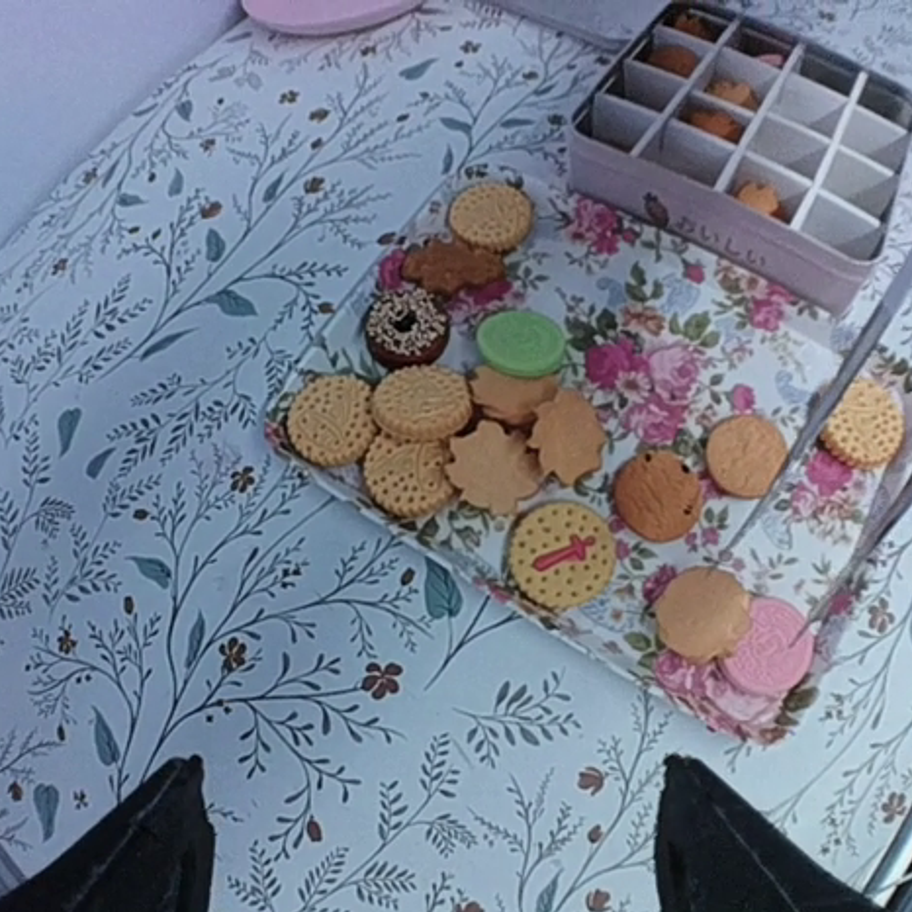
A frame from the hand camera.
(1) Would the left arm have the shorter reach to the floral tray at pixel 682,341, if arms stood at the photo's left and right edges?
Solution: no
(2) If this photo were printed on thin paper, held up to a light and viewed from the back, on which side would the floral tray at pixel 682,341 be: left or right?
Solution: left
